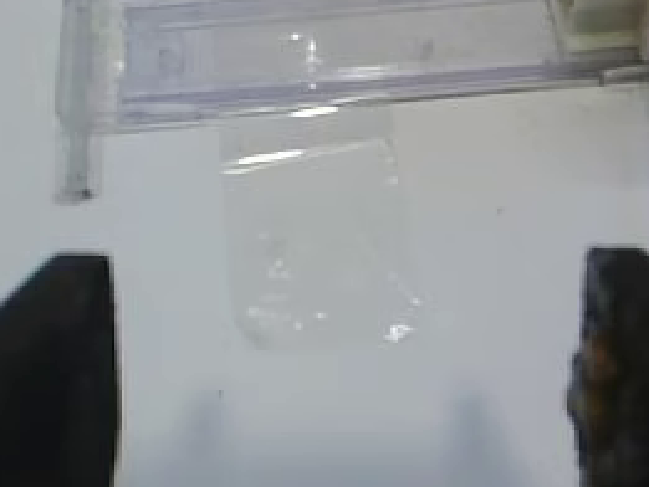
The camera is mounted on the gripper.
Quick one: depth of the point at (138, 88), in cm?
Somewhere near 32.1 centimetres.

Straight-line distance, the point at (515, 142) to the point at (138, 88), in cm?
I'd say 10.0 centimetres.

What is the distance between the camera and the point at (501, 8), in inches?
The depth is 12.8 inches.

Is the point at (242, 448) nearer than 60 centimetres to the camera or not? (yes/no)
Yes

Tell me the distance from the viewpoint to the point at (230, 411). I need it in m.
Maybe 0.284 metres.

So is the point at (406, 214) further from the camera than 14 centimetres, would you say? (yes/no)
Yes

